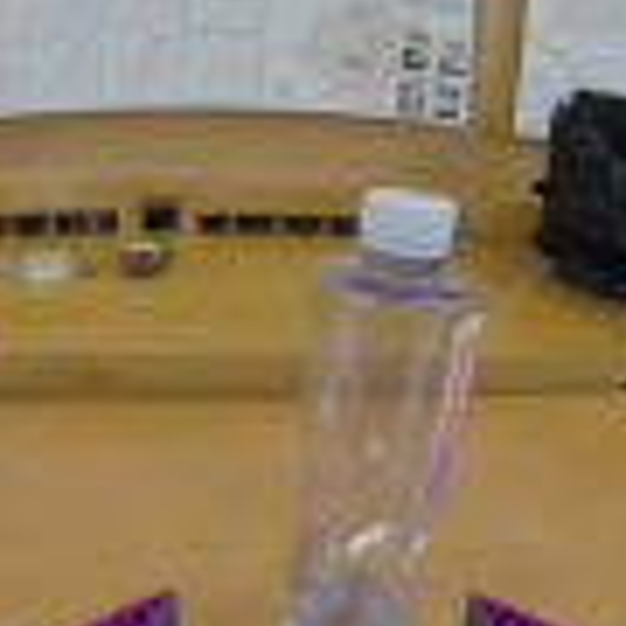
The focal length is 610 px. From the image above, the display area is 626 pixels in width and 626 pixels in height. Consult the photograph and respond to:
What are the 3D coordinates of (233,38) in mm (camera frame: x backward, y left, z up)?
(-867, 123, 427)

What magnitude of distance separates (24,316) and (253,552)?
366 millimetres

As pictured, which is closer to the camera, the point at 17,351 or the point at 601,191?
the point at 17,351

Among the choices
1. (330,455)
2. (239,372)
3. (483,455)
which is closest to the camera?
(330,455)

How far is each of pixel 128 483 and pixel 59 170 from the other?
66.4 cm

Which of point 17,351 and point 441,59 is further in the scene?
point 441,59

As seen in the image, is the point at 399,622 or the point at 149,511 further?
the point at 149,511

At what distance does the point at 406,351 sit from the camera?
0.671 ft

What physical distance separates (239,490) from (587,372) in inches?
15.38

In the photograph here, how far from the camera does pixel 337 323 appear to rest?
0.690ft

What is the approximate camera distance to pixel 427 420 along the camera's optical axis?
0.215 meters

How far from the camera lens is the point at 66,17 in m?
0.814

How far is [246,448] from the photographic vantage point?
1.528ft

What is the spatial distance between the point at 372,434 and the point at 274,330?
1.190 feet

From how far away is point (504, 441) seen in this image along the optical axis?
500 millimetres

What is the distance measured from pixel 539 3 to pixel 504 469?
32.81 inches

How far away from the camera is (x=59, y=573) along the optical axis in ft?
1.042

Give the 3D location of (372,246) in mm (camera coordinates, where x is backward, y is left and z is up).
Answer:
(-209, -20, 23)

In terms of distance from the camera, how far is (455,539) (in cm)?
38.0

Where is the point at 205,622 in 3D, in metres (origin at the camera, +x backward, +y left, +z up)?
(-0.299, 0.060, -0.168)

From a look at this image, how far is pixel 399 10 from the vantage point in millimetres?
886

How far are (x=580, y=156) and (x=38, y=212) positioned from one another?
81.6 centimetres

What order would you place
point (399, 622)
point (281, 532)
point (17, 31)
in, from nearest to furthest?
point (399, 622) < point (281, 532) < point (17, 31)
